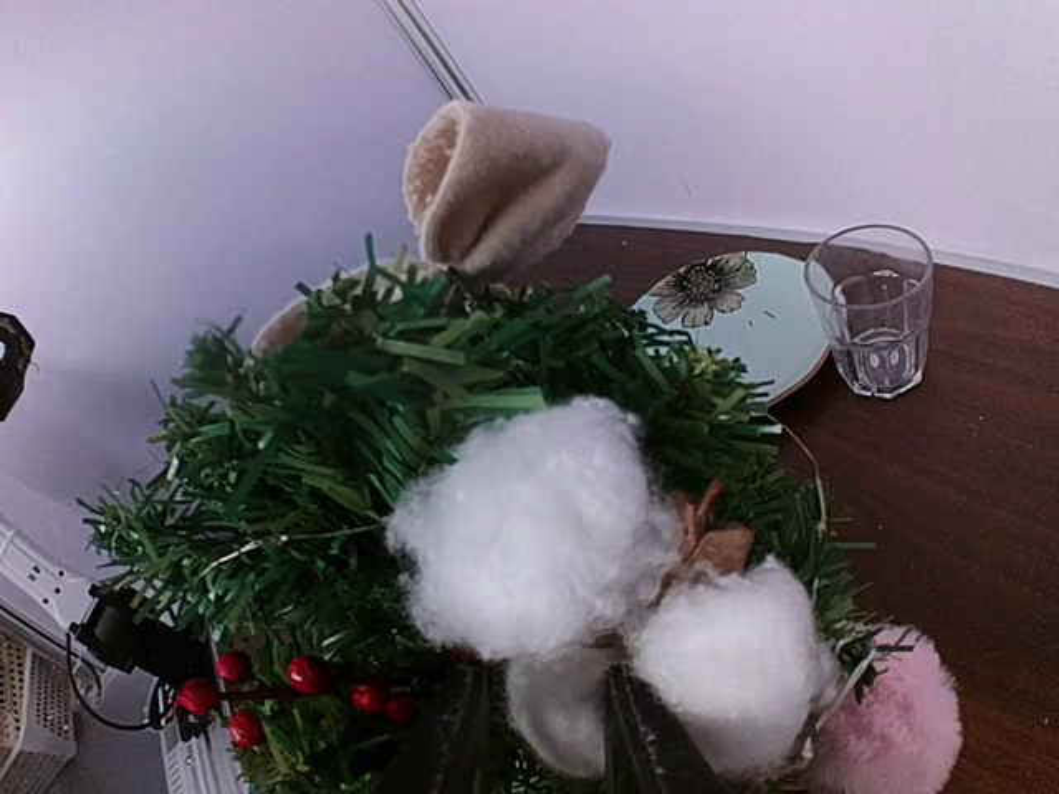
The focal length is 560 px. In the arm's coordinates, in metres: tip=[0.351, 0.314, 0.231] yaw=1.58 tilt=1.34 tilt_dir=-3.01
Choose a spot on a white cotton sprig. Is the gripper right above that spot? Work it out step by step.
White cotton sprig: at (530, 521)
Spot straight below the gripper: (546, 694)
Error right in the picture ≈ 0.018 m, ignoring height (the point only appears left of the landing spot because of the viewpoint)
Error up in the picture ≈ 0.010 m
Picture right, in the arm's axes = (cos(yaw), sin(yaw)) = (cos(1.58), sin(1.58)) = (-0.009, 1.000)
Picture up, in the arm's axes = (-sin(yaw), cos(yaw)) = (-1.000, -0.009)
Move = error right * picture right + error up * picture up = 0.018 * (-0.009, 1.000) + 0.010 * (-1.000, -0.009) = (-0.010, 0.018) m
Target = tip + move = (0.351, 0.314) + (-0.010, 0.018) = (0.341, 0.332) m
Length of the move = sqrt((-0.010)^2 + 0.018^2) = 0.021 m
Lined up (within 0.02 m)? 0.021 >= 0.02, so no
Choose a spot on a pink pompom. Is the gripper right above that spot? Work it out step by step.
Pink pompom: at (894, 730)
Spot straight below the gripper: (546, 694)
Error right in the picture ≈ 0.061 m
Error up in the picture ≈ -0.011 m
Picture right, in the arm's axes = (cos(yaw), sin(yaw)) = (cos(1.58), sin(1.58)) = (-0.009, 1.000)
Picture up, in the arm's axes = (-sin(yaw), cos(yaw)) = (-1.000, -0.009)
Move = error right * picture right + error up * picture up = 0.061 * (-0.009, 1.000) + (-0.011) * (-1.000, -0.009) = (0.010, 0.061) m
Target = tip + move = (0.351, 0.314) + (0.010, 0.061) = (0.361, 0.375) m
Length of the move = sqrt(0.010^2 + 0.061^2) = 0.062 m
Lined up (within 0.02 m)? 0.062 >= 0.02, so no
